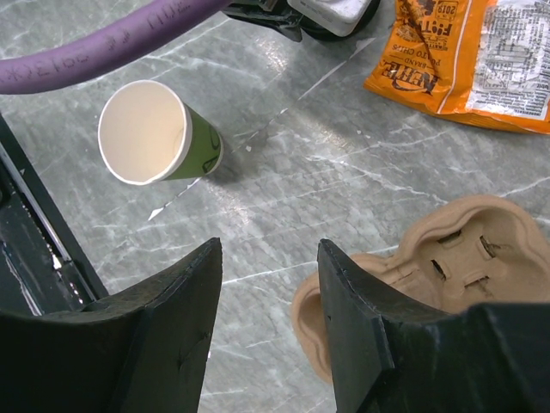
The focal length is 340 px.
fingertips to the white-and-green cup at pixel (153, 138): 23.4 cm
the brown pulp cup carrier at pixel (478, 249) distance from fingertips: 24.0 cm
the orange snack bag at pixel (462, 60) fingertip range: 27.7 cm
